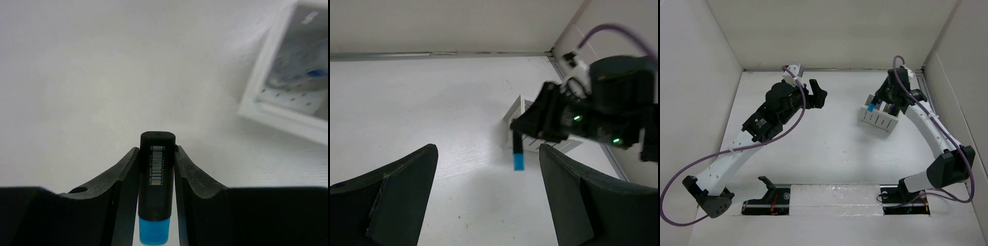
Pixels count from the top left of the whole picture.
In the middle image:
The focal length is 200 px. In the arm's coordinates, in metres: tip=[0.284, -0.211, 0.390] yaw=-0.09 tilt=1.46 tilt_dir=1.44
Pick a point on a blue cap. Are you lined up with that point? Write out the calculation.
Blue cap: pixel (519, 163)
Where the gripper would land, going straight down: (436, 217)
Error right in the image ≈ 0.125 m
Error up in the image ≈ 0.079 m
Image right, in the arm's axes = (cos(yaw), sin(yaw)) = (cos(-0.09), sin(-0.09)) = (0.996, -0.090)
Image up, in the arm's axes = (-sin(yaw), cos(yaw)) = (0.090, 0.996)
Move = error right * image right + error up * image up = 0.125 * (0.996, -0.090) + 0.079 * (0.090, 0.996) = (0.132, 0.067) m
New position = tip + move = (0.284, -0.211) + (0.132, 0.067) = (0.416, -0.144) m
Length of the move = sqrt(0.132^2 + 0.067^2) = 0.148 m
Lined up (within 0.02 m)? 0.148 >= 0.02, so no
